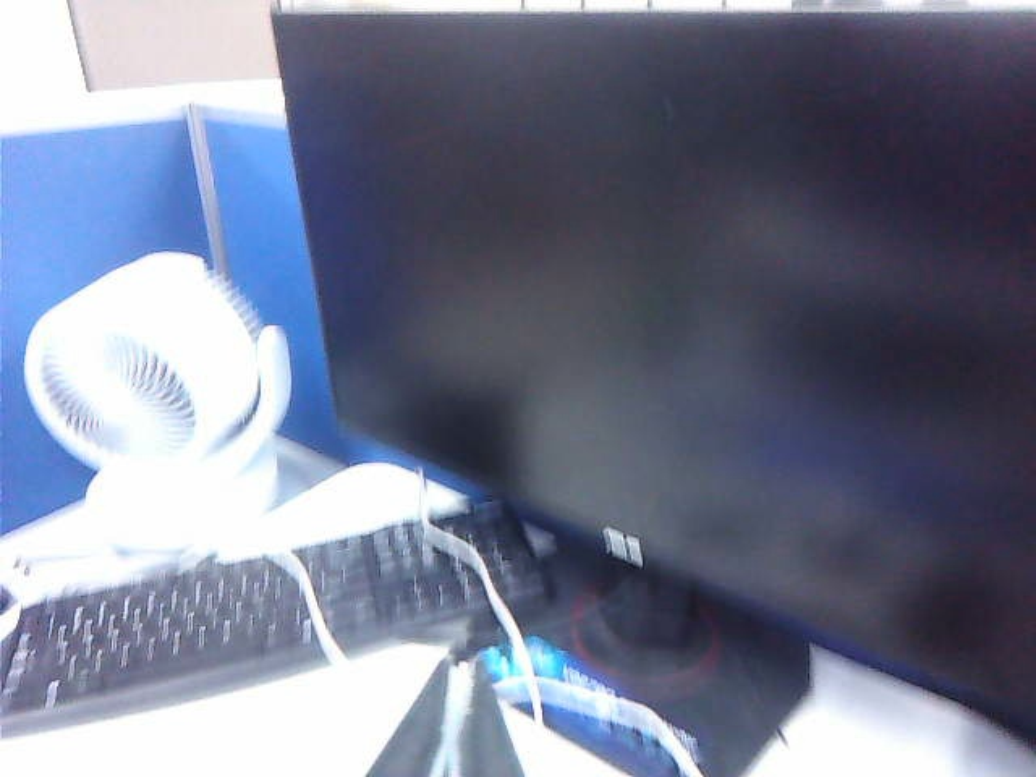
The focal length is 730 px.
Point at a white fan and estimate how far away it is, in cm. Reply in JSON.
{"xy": [159, 379], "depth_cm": 77.8}
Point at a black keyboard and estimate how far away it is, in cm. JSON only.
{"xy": [167, 638], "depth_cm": 61.0}
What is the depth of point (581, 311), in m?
0.48
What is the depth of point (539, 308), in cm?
49.9
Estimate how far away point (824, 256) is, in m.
0.38
